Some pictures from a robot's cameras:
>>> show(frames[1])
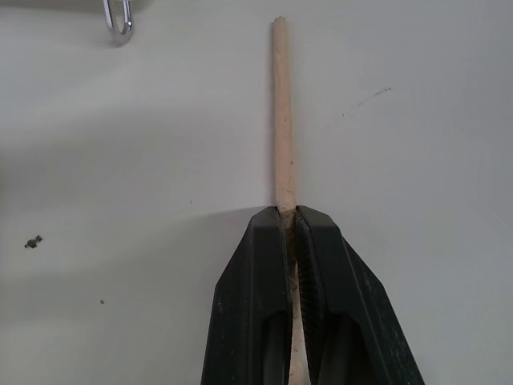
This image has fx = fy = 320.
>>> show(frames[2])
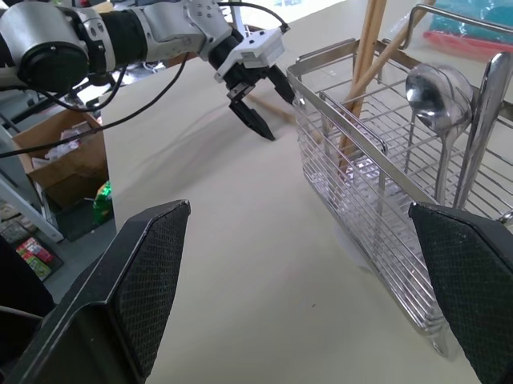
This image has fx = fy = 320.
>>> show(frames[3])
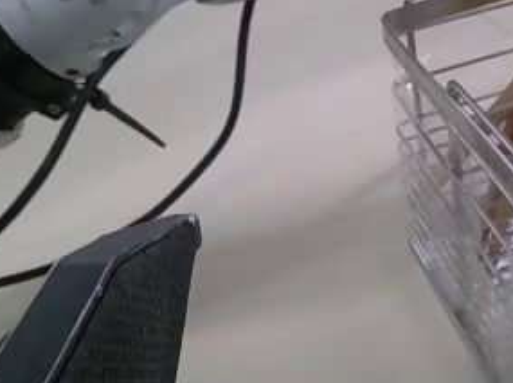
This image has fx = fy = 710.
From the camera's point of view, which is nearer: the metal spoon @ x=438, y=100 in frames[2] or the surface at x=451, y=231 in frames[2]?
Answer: The surface at x=451, y=231 in frames[2]
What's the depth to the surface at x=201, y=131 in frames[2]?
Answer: 485 millimeters
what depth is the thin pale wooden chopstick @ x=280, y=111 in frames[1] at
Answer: 106 millimeters
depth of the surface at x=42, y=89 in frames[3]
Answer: 290 millimeters
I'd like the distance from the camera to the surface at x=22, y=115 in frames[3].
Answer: 301 millimeters
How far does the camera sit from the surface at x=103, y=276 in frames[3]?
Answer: 76 millimeters
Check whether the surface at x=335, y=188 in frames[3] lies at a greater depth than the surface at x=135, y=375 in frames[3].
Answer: Yes
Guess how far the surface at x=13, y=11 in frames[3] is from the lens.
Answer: 270 millimeters
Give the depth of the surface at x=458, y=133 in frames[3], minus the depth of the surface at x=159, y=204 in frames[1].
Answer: 125 millimeters
